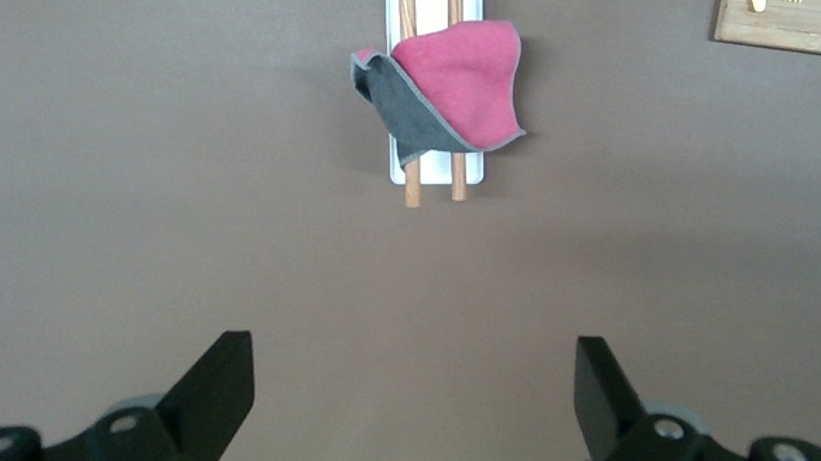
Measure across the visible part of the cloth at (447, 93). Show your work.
Real span ≈ 14.0 cm
Endpoints: (378, 113), (513, 76)
Span in pixels = √((513 − 378)² + (113 − 76)²) = 140 px
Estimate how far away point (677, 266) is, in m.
0.636
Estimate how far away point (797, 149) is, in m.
0.615
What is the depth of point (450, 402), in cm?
66.7
